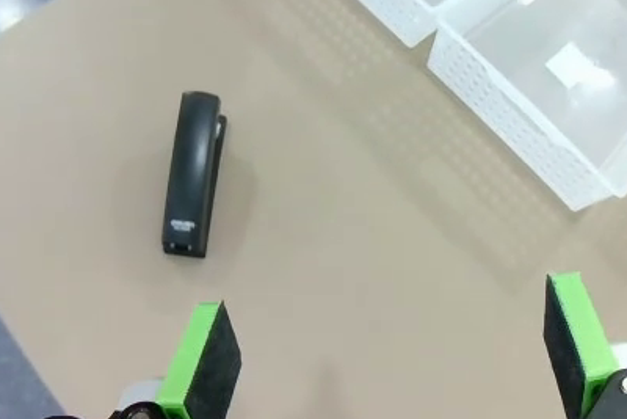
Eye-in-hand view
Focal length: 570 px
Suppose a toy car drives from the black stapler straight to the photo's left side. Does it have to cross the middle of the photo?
no
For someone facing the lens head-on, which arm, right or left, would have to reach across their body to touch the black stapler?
left
